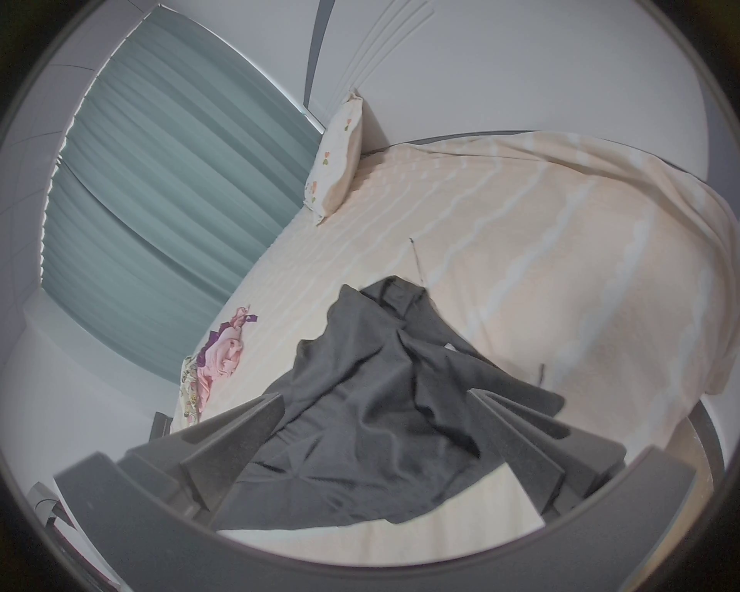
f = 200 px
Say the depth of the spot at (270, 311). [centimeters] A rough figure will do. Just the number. 50
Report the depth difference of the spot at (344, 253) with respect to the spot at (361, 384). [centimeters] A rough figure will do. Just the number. 21
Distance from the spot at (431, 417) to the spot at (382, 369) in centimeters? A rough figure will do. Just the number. 6
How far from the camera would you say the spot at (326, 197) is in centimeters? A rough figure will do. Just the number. 58
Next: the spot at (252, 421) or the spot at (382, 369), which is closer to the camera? spot at (252, 421)
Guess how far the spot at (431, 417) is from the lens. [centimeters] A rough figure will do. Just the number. 13
